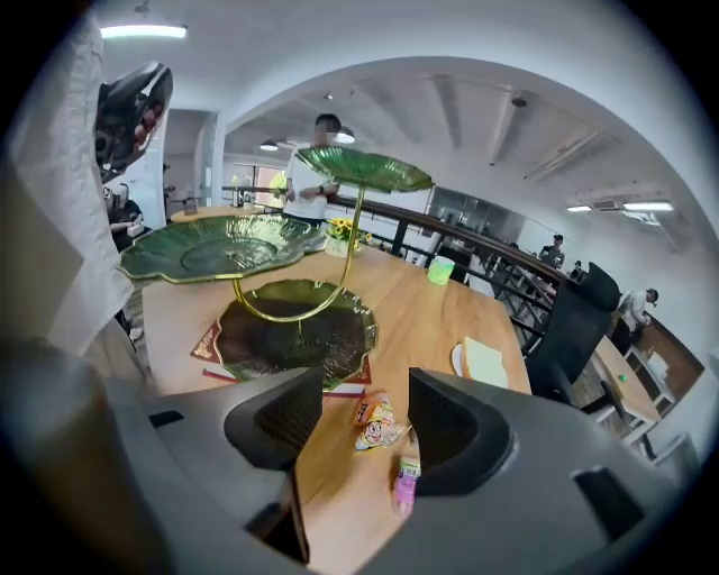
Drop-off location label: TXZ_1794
Prompt: What's the distance from my viewpoint to point (411,200)? A rough figure will do.
Response: 6.05 metres

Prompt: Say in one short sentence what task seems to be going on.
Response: A gripper seems to be about to pick up small packaged items from a wooden table.

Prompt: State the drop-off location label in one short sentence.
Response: The drop-off location label is TXZ_1794.

Prompt: From this vantage point, how far off is point (400,234)? A rough figure will do.
Response: 1.16 metres

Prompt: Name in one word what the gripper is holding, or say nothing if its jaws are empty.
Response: Nothing

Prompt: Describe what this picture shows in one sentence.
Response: A fisheye view shows a wooden table with a green tiered tray, small packaged items and a yellow flower arrangement in an office-like room with several people.

Prompt: Estimate the camera's range to the spot at (208,343). A rough figure will do.
Response: 0.21 metres

